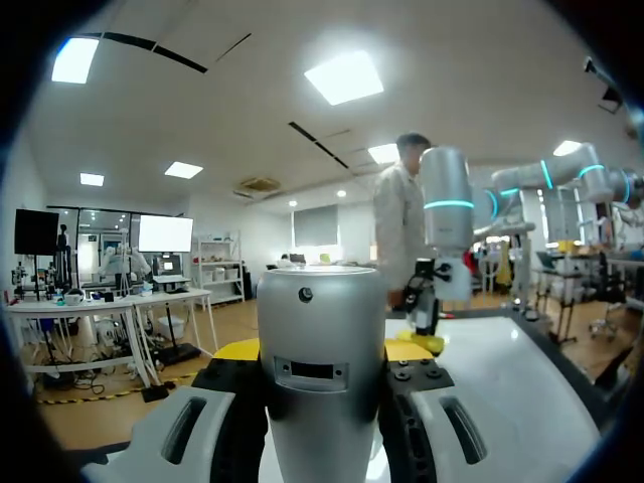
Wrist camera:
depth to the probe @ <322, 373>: 0.07 metres
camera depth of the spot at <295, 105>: 1.93 metres
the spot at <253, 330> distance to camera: 2.74 metres
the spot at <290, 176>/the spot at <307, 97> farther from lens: the spot at <290, 176>
